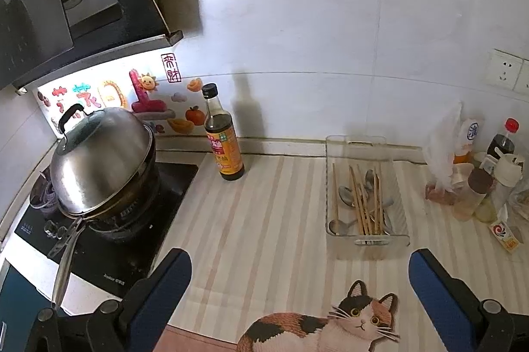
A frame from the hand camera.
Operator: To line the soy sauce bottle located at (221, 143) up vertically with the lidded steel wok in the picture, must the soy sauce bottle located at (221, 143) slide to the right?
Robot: No
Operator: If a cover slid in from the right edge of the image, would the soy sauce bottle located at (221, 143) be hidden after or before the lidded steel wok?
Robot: Before
